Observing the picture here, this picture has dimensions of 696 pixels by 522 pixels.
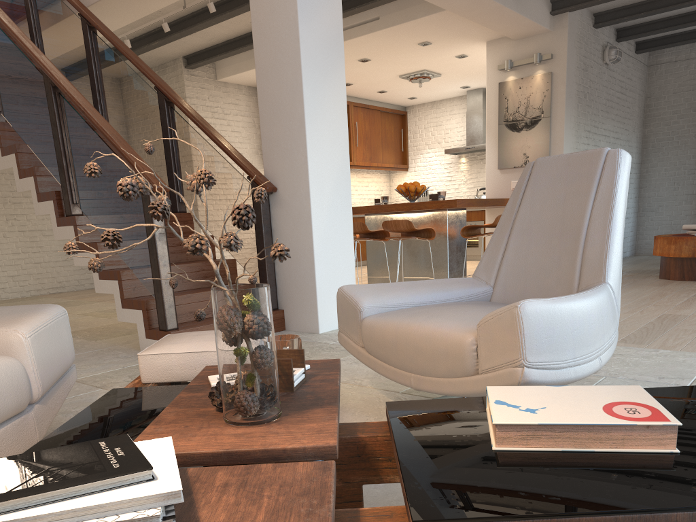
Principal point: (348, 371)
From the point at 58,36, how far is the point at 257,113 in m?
3.82

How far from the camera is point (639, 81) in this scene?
28.9 feet

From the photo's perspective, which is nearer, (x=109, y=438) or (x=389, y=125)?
(x=109, y=438)

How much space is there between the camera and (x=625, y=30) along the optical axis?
25.5 ft

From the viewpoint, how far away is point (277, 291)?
14.7ft

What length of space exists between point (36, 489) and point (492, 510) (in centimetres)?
64

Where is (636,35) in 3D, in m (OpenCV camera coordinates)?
(3.73, -4.34, 7.66)

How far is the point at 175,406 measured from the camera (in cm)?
136

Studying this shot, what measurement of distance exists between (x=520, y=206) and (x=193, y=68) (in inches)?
279

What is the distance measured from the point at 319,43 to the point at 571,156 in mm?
2342

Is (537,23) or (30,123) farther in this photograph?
(537,23)

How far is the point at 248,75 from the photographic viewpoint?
8.19 m

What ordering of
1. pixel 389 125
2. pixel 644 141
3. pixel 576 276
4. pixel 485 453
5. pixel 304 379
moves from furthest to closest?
pixel 389 125
pixel 644 141
pixel 576 276
pixel 304 379
pixel 485 453

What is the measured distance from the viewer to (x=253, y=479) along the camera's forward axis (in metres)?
0.95

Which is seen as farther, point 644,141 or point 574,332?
point 644,141

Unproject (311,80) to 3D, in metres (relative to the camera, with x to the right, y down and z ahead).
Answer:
(-0.24, -1.94, 3.95)

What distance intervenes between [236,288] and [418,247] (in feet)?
16.7

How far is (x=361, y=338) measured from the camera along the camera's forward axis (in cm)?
235

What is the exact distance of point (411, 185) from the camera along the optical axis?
5.98m

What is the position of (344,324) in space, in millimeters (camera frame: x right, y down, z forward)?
(-15, -192, 2431)

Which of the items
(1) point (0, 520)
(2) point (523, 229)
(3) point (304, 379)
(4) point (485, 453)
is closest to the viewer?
(1) point (0, 520)

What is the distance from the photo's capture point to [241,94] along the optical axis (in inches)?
345

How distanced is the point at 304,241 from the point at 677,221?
24.8 ft
